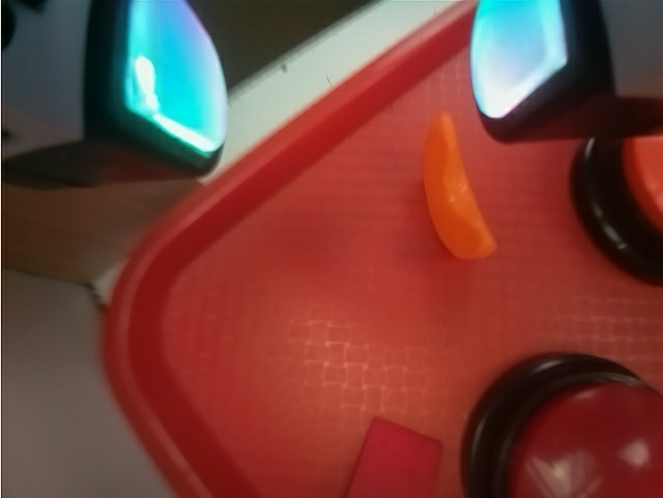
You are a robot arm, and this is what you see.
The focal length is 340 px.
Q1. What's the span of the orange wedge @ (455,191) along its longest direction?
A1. 5.7 centimetres.

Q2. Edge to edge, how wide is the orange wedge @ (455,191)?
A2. It's about 1.8 centimetres across.

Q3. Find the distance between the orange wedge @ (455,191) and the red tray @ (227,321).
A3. approx 11.4 centimetres

